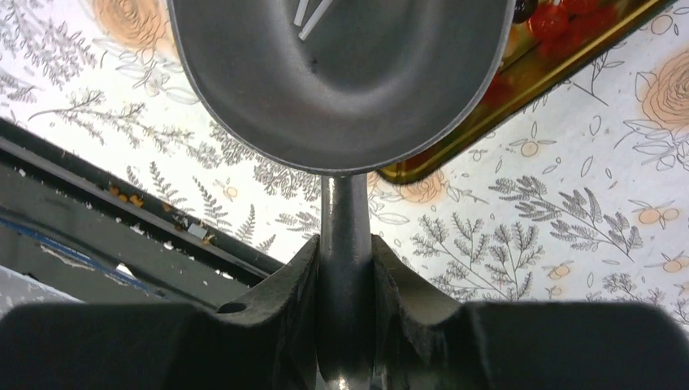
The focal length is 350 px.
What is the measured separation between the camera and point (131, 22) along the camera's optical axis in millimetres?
189

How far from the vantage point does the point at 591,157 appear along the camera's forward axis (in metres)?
0.196

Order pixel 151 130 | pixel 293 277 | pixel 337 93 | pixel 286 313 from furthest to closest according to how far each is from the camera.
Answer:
pixel 151 130
pixel 337 93
pixel 293 277
pixel 286 313

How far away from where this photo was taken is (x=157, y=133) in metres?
0.224

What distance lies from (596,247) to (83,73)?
0.339 metres

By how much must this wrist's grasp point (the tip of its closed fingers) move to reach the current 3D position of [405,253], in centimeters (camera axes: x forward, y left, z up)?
(10.1, -4.1, -2.1)

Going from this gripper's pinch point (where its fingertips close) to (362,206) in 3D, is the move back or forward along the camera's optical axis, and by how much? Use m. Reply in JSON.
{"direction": "back", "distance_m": 0.041}

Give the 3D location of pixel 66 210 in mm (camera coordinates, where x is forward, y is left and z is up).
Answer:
(269, 218, -8)

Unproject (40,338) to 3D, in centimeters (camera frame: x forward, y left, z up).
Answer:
(3.2, 2.9, -1.3)

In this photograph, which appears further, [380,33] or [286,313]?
[380,33]

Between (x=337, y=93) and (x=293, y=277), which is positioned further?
(x=337, y=93)

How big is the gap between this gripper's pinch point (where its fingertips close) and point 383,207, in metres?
0.087

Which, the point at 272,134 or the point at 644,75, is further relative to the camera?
the point at 644,75

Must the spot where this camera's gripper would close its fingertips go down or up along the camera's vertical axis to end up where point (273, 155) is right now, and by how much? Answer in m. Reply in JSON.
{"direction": "up", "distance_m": 0.030}

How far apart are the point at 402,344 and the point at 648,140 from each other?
20.7 cm

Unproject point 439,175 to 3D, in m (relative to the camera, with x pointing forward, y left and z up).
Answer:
(0.214, -0.056, 0.015)

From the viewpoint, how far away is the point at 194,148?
0.226m

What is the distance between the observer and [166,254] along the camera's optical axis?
281 mm

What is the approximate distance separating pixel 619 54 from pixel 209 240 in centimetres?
28.6

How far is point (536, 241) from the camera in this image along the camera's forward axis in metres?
0.231

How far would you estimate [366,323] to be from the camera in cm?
10.6

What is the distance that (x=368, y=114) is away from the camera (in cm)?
11.5

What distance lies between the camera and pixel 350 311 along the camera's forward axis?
0.345 ft

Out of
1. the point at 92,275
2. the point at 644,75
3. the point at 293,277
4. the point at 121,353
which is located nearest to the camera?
the point at 121,353

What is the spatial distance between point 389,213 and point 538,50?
0.403ft

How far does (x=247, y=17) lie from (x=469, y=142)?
0.097 metres

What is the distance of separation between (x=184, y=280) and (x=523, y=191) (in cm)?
26.9
